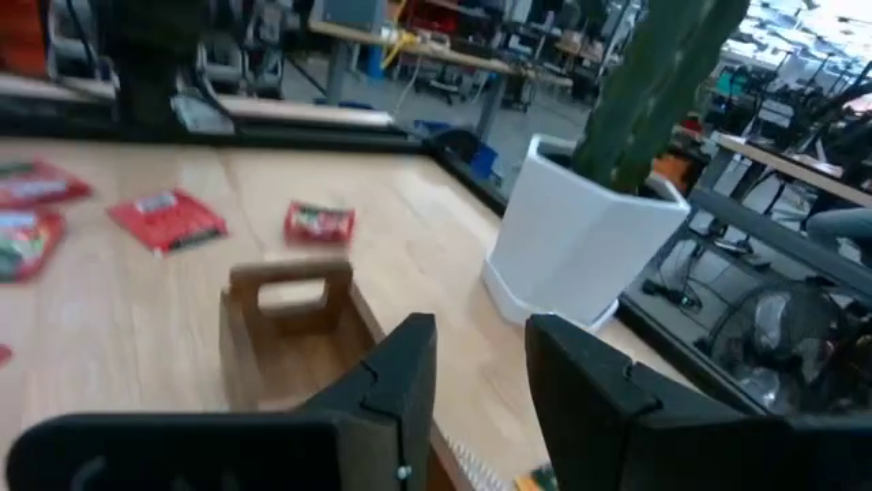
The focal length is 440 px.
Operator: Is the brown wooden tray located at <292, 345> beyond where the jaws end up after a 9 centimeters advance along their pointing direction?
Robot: yes
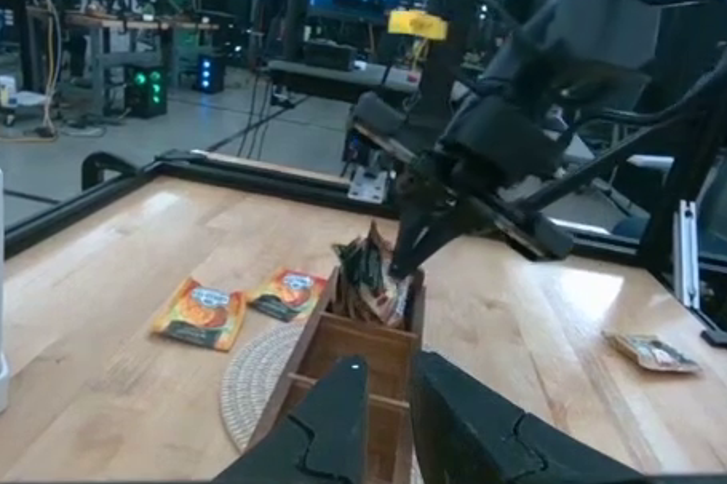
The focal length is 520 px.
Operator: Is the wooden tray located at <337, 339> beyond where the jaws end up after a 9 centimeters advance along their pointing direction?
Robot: yes
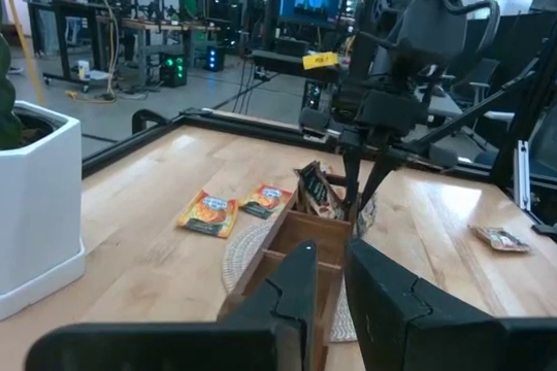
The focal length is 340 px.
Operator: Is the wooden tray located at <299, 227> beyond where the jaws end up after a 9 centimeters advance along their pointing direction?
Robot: yes
